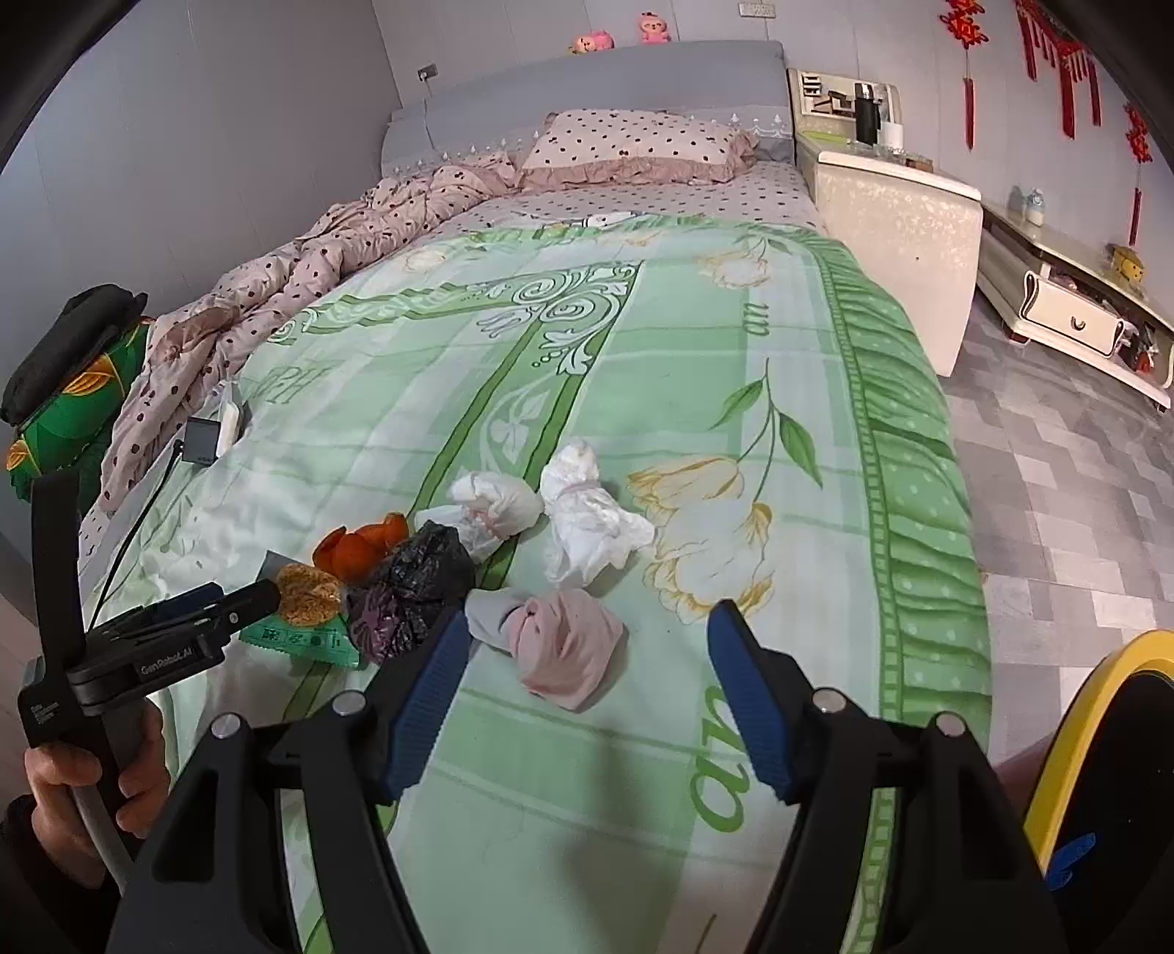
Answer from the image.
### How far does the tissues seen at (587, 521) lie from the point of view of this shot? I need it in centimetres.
23.3 centimetres

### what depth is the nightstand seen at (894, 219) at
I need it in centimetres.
72.4 centimetres

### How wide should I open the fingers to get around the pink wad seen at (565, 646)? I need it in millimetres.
45 millimetres

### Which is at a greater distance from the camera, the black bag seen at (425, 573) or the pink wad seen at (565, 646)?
The black bag

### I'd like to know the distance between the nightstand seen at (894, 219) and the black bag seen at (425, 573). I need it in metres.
1.188 metres

